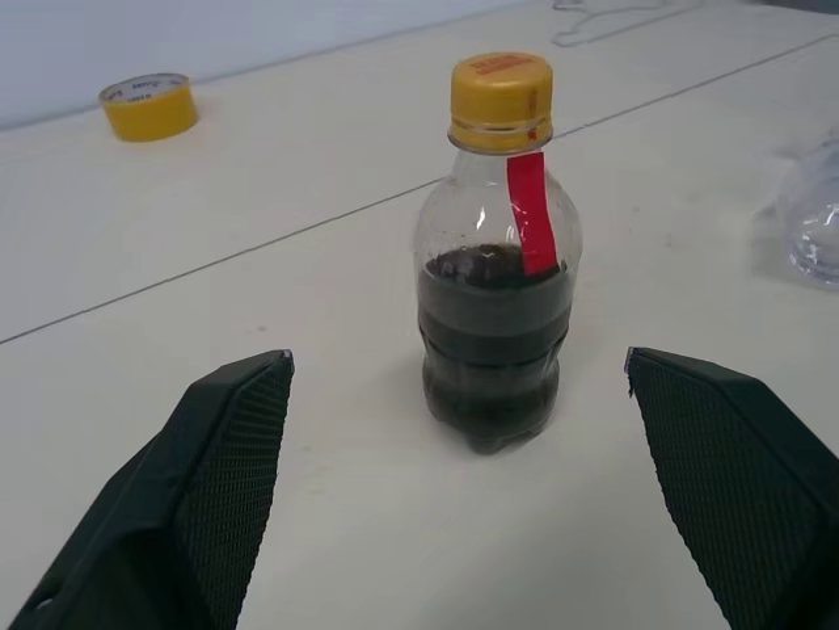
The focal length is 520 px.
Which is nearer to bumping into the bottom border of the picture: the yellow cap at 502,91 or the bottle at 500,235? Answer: the bottle
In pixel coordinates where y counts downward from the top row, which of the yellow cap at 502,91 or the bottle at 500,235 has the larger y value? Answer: the bottle
